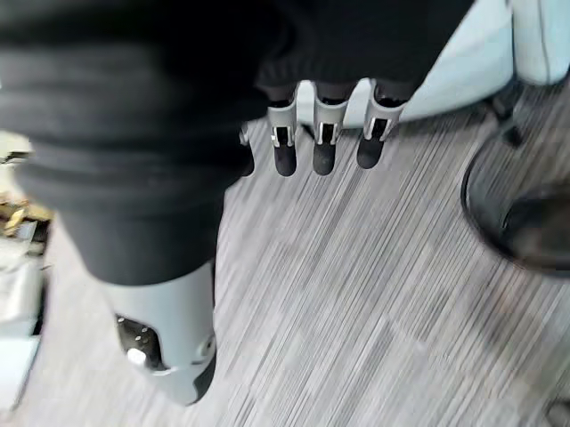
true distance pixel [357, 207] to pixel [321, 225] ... 0.12 metres
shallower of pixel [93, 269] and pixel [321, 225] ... Pixel [93, 269]
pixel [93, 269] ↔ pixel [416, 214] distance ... 0.77 metres
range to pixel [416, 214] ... 0.72 metres
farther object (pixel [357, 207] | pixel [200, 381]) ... Pixel [357, 207]
